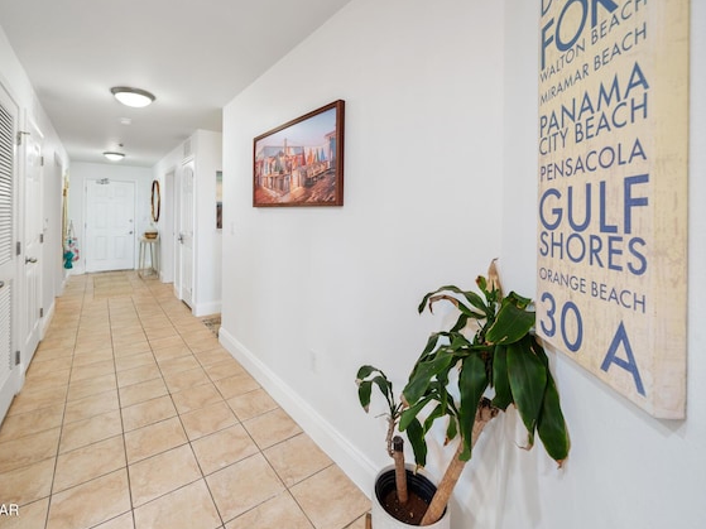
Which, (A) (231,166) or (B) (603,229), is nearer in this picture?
(B) (603,229)

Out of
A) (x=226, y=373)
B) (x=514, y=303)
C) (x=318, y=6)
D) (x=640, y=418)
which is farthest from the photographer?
(x=226, y=373)

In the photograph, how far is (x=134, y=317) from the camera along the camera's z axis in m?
3.95

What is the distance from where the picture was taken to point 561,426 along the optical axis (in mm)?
739

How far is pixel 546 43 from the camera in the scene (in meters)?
0.84

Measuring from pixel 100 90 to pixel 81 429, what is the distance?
8.88 ft

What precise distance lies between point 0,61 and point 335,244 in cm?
223

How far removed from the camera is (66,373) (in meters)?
2.53

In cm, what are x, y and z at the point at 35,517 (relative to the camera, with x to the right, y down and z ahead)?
(-132, 105, 131)

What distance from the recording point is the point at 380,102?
4.91 feet

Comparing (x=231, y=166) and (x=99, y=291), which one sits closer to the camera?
(x=231, y=166)

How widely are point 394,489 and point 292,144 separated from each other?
6.03ft

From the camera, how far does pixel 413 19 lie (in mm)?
1347

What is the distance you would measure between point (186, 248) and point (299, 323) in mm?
3291

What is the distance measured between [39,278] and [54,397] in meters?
1.48

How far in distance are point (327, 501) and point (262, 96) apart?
2.61m

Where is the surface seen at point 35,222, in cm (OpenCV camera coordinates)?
(-283, -37, 282)

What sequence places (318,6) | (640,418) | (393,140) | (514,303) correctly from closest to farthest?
1. (640,418)
2. (514,303)
3. (393,140)
4. (318,6)

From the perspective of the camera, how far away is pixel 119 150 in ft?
17.2

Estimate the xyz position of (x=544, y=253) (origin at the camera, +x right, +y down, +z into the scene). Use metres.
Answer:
(0.47, -0.03, 0.86)

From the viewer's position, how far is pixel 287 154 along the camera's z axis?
2.10 m

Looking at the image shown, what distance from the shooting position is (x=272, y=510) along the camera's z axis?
4.72 feet

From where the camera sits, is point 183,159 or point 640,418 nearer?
point 640,418
